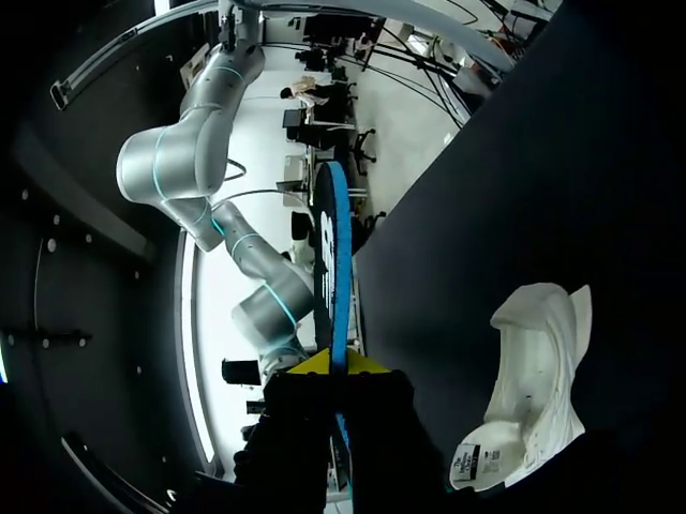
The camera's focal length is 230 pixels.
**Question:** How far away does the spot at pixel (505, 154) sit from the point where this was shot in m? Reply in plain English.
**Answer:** 0.22 meters or so.

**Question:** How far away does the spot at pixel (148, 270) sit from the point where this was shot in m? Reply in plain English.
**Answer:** 2.40 meters or so.

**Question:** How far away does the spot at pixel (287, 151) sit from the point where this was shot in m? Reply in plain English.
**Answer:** 3.63 meters or so.

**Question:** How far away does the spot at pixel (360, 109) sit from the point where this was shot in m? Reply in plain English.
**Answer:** 3.00 meters or so.

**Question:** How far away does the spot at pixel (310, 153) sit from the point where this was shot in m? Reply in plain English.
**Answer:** 3.17 meters or so.

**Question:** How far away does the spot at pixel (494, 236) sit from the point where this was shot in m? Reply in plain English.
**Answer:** 0.26 meters or so.

